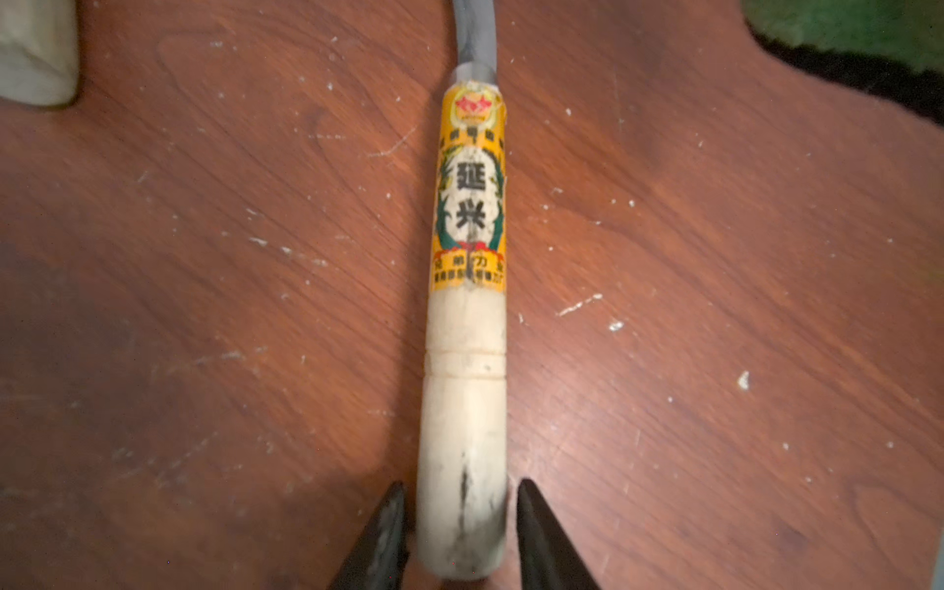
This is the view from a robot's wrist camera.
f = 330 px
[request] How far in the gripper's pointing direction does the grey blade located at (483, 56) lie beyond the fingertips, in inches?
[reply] 3.0
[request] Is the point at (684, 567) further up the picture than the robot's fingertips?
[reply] no
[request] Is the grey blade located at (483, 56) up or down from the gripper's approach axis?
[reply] up
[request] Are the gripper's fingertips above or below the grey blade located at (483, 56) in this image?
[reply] below
